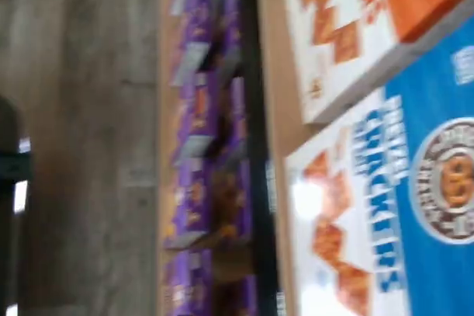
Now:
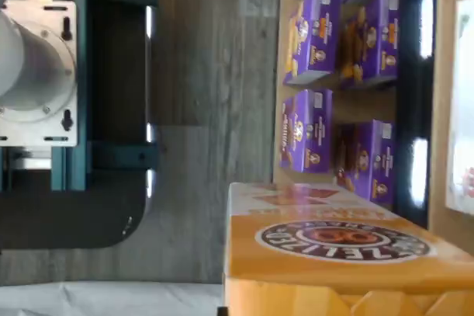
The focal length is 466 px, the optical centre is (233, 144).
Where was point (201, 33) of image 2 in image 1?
[78, 205]
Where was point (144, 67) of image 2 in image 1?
[12, 238]
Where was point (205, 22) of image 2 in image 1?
[82, 194]
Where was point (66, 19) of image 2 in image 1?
out of view
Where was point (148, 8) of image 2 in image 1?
[19, 183]
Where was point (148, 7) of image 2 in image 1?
[19, 182]
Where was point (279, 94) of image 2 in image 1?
[160, 260]
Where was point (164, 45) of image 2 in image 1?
[38, 219]
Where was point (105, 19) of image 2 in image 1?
out of view
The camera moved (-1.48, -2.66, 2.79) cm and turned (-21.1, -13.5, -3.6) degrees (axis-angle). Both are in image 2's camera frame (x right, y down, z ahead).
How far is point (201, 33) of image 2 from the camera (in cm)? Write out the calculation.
Match in image 1: (78, 205)
Lens distortion: small
Without the rotation = (78, 205) rotated by (21.1, 13.5, 3.6) degrees = (194, 25)
Disparity in y = 25 - 33 = -8 px, too small to triangulate
Depth by eye ≈ 104.3 cm
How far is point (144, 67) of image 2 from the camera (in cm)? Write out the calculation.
Match in image 1: (12, 238)
Lens distortion: small
Without the rotation = (12, 238) rotated by (21.1, 13.5, 3.6) degrees = (136, 53)
Disparity in y = 53 - 67 = -14 px
Pixels from centre = 53 - 144 = -91 px
Depth = (focal length · move down - pixels from centre · move ahead) / disparity = (466 · (-2.66) - (-91) · 2.79) / (-14) = (-1239.56 - (-253.89)) / (-14) = -985.67 / (-14) = 70.4 cm
